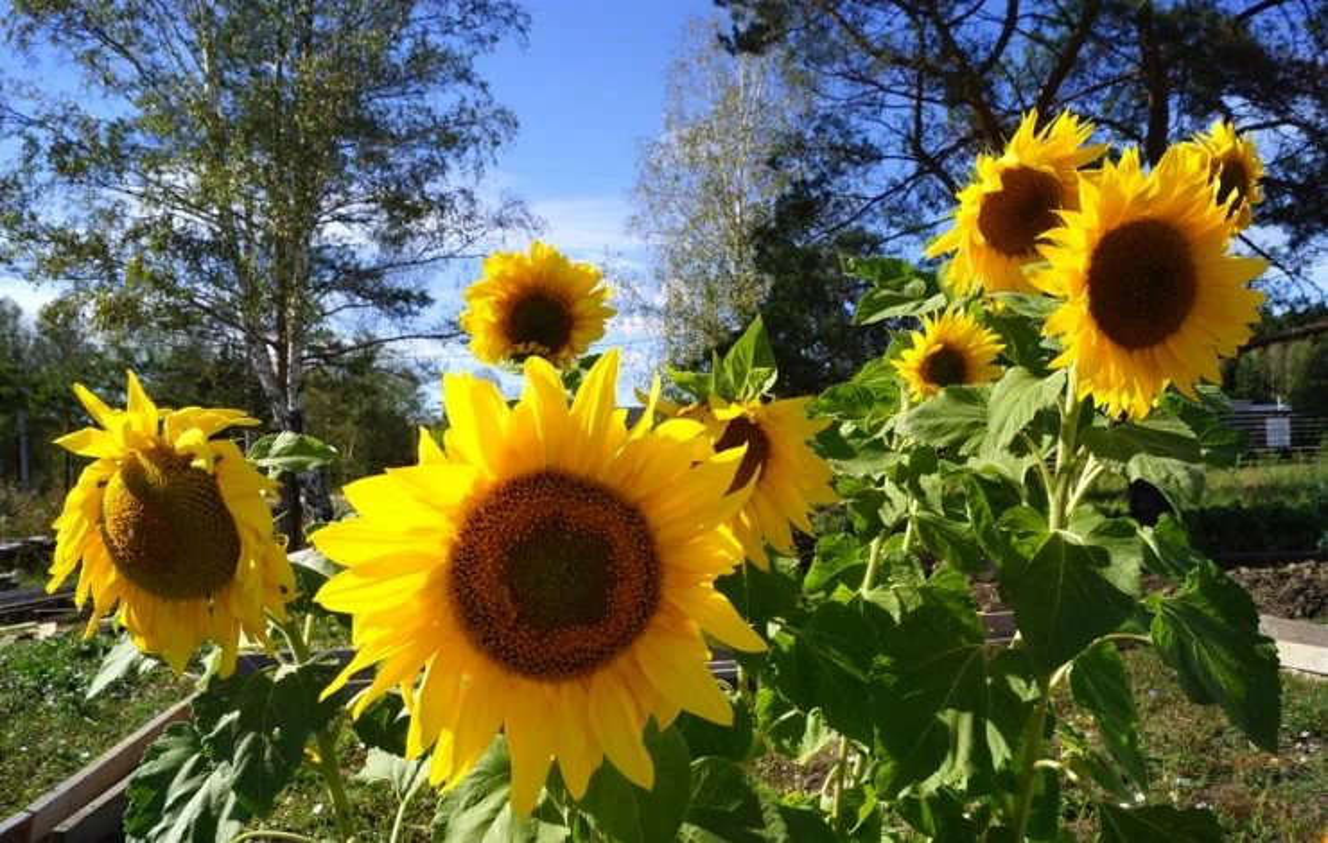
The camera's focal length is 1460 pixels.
(1) I'm about to grab the large sunflower near (542, 580). How wide is it? A rough figure will do. Reply in plain English.
Solution: From the image, the width of the large sunflower near (542, 580) is estimated at 25 cm.
(2) the brown seed disc near (553, 574), width
A rough figure will do. Reply in plain English.
Solution: A gripper closing on the brown seed disc near (553, 574) needs an opening of about 12 cm.
(3) What is the distance between the green leaf near (1221, 651) and the brown seed disc near (553, 574), measured point to point? A rough figure will do. Reply in plain English.
Solution: The Euclidean distance from the green leaf near (1221, 651) to the brown seed disc near (553, 574) measures 59 cm.
(4) What's the camera depth reading for the large sunflower near (542, 580)? A rough figure will do. Reply in plain English.
Solution: Seen from the camera, the large sunflower near (542, 580) lies at a depth of 82 cm.
(5) What's the camera depth reading for the brown seed disc near (553, 574)? A rough figure will do. Reply in plain English.
Solution: The camera's distance to the brown seed disc near (553, 574) comes out to 82 cm.
